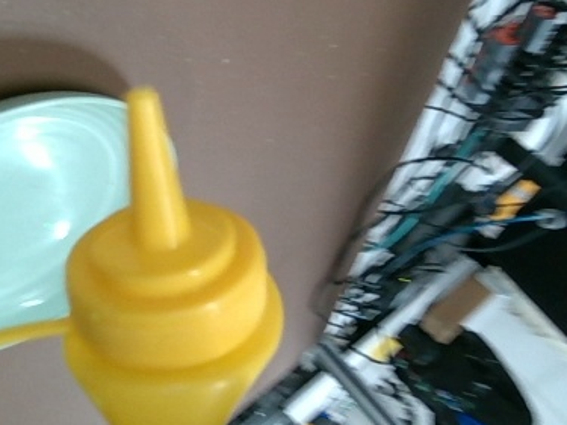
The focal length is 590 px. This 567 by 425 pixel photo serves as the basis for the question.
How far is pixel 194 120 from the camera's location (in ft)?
1.284

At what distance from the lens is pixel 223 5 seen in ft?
1.095

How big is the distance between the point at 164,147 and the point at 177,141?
29.7cm

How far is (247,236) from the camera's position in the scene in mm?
116

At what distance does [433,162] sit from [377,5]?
43.4 cm

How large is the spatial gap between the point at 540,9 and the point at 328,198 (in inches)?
13.09

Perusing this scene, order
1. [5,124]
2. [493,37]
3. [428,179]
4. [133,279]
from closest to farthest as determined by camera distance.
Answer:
[133,279] → [5,124] → [493,37] → [428,179]

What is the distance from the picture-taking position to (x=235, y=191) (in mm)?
503

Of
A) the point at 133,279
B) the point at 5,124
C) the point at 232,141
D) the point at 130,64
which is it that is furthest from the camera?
the point at 232,141

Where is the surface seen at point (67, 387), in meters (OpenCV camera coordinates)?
(-0.208, 0.169, 0.546)

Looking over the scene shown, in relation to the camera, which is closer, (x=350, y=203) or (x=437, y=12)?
(x=437, y=12)

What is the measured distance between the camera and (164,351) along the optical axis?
102 millimetres

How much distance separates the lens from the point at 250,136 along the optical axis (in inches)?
17.99

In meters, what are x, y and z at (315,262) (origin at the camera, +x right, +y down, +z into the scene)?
(0.042, 0.069, 0.817)

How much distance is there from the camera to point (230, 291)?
0.106 m

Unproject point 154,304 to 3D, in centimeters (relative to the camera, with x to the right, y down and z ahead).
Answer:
(-2.3, 1.6, 10.1)

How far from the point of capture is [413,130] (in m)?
0.710

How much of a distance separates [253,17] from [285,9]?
1.10 inches

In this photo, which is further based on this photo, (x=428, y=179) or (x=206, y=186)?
(x=428, y=179)

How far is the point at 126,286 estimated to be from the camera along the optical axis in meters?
0.103

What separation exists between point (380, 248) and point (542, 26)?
0.436m

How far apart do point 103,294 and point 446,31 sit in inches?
21.21

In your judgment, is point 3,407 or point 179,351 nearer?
point 179,351
